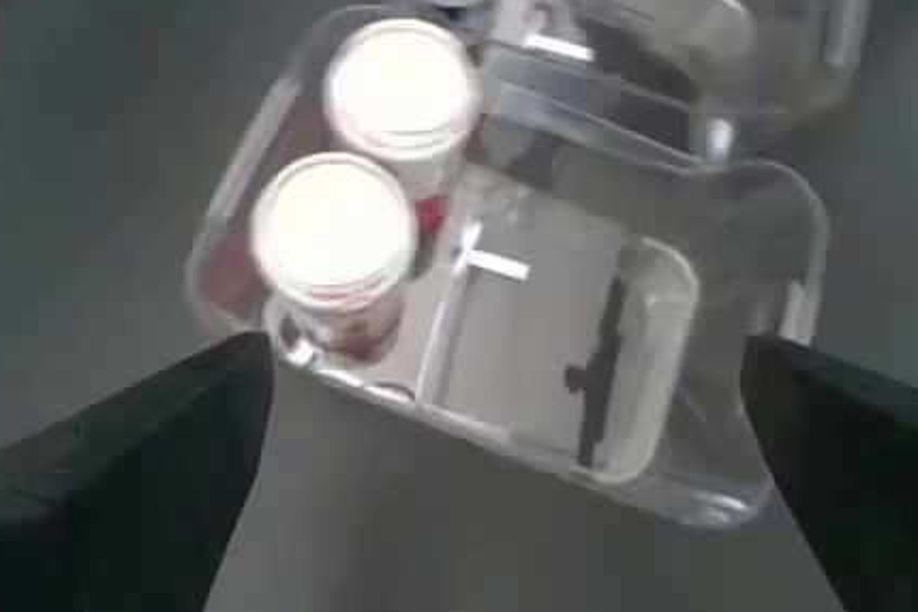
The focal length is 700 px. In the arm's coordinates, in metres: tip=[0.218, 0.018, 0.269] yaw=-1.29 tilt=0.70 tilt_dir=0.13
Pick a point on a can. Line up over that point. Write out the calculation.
Can: at (332, 227)
Going straight down, the gripper lands at: (411, 460)
Offset right in the picture ≈ -0.040 m
Offset up in the picture ≈ 0.075 m
Picture right, in the arm's axes = (cos(yaw), sin(yaw)) = (cos(-1.29), sin(-1.29)) = (0.277, -0.961)
Picture up, in the arm's axes = (-sin(yaw), cos(yaw)) = (0.961, 0.277)
Move = offset right · picture right + offset up · picture up = -0.040 · (0.277, -0.961) + 0.075 · (0.961, 0.277) = (0.061, 0.059) m
Target = tip + move = (0.218, 0.018) + (0.061, 0.059) = (0.279, 0.077) m
Distance to move = √(0.061² + 0.059²) = 0.085 m
Lined up to begin with (within 0.02 m)? 0.085 ≥ 0.02, so no
